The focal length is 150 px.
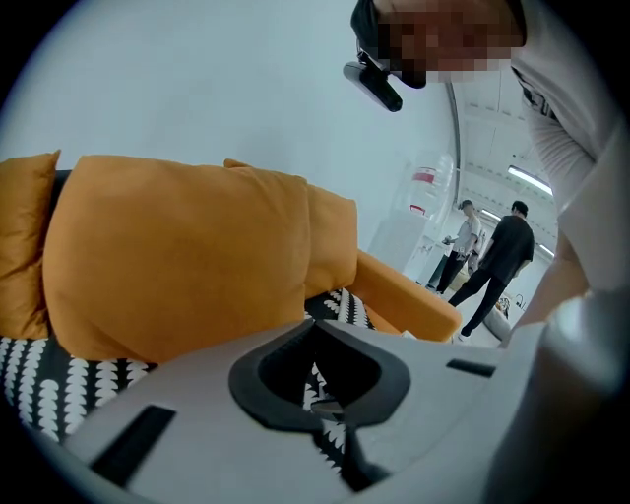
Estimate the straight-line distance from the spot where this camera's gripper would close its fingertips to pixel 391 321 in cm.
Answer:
52.3

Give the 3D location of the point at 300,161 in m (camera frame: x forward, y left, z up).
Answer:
(0.506, 0.055, 0.326)

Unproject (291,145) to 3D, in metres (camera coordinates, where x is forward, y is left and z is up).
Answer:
(0.455, 0.082, 0.365)

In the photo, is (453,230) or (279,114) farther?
(453,230)

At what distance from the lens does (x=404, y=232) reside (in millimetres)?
879

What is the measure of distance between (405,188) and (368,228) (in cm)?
42.2

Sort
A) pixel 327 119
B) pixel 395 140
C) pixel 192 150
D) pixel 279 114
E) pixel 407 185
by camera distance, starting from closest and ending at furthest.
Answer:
1. pixel 192 150
2. pixel 279 114
3. pixel 327 119
4. pixel 395 140
5. pixel 407 185

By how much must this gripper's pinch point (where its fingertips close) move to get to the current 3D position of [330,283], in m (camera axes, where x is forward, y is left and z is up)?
(0.396, -0.043, -0.063)

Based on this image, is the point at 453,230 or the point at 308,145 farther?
the point at 453,230

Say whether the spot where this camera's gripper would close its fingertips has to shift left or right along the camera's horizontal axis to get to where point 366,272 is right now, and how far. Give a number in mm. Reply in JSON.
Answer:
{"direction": "right", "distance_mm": 199}

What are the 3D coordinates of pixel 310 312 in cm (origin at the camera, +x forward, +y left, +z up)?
(41.7, 1.4, -18.6)

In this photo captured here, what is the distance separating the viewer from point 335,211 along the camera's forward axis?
469mm

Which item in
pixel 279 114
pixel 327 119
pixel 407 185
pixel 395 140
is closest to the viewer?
pixel 279 114

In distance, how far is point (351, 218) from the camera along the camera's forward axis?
56.2 cm

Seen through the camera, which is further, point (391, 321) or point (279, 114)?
point (391, 321)

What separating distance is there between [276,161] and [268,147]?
0.056 metres

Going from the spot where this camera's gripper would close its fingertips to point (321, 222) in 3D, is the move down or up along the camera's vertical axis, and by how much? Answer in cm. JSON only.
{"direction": "up", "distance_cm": 12.8}

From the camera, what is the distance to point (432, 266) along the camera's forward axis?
1.842m

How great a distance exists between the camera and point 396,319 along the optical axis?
483 mm

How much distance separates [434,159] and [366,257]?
2.837 ft

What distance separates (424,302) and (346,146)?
0.714 metres

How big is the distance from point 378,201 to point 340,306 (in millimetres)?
750

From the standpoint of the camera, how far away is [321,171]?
1.908 feet

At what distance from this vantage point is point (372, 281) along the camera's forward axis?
22.03 inches

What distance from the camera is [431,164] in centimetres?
75.6

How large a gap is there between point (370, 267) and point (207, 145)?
0.687 meters

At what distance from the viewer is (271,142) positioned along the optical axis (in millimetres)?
411
